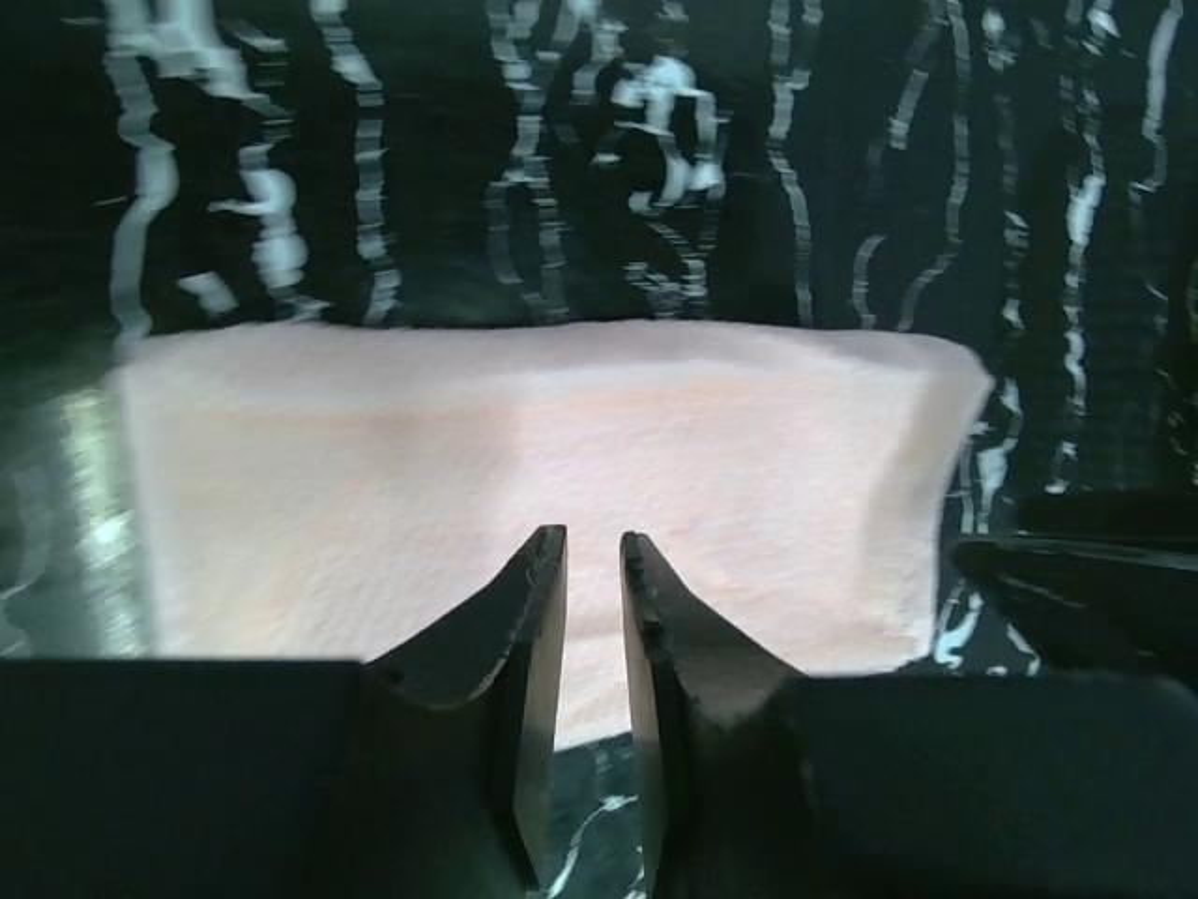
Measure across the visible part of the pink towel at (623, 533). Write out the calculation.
Actual span ≈ 27.0 cm
Edges: (144, 537), (937, 532)
Apparent span = √((937 - 144)² + (537 - 532)²) = 793 px
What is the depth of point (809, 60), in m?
0.23
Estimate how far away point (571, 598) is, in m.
0.23
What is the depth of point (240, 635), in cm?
19.6
